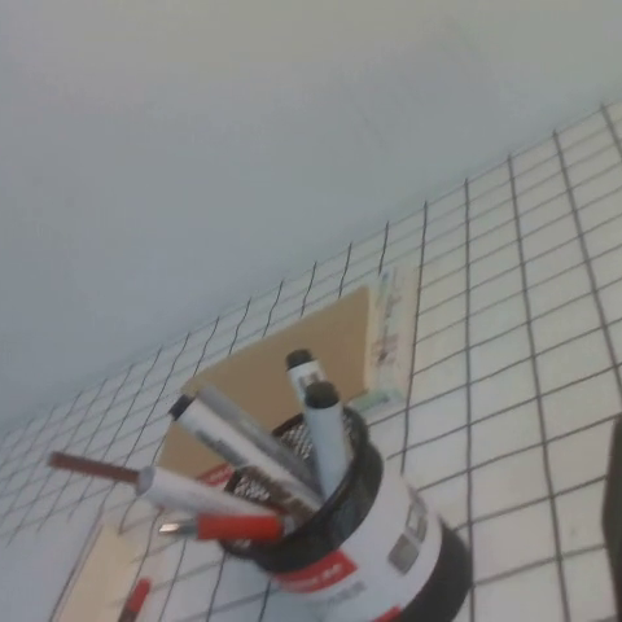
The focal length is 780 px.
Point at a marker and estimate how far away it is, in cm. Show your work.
Position in the image: (324, 407)
Edges: (311, 441), (345, 436)
Size in the image = sqrt((345 - 311)^2 + (441 - 436)^2) = 34 px
Real size: about 1.5 cm
Depth = focal length * real size / size in the image = 780 * 1.5 / 34 = 34.4 cm
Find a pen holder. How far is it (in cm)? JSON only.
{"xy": [376, 556], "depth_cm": 35.2}
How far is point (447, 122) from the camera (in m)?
0.76
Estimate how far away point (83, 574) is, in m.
0.57
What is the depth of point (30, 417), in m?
1.08
